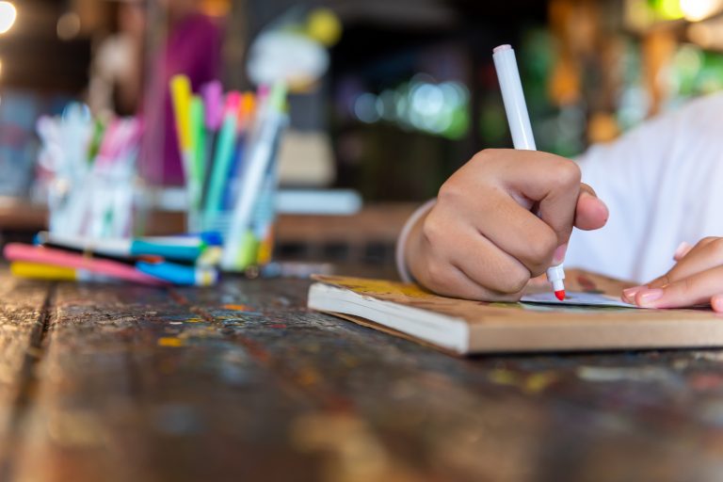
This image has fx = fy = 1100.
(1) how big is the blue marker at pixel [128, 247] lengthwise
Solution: Roughly 123 mm.
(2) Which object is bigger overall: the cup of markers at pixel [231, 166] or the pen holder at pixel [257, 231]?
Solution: The cup of markers.
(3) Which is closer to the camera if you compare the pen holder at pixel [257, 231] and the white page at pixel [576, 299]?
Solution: The white page.
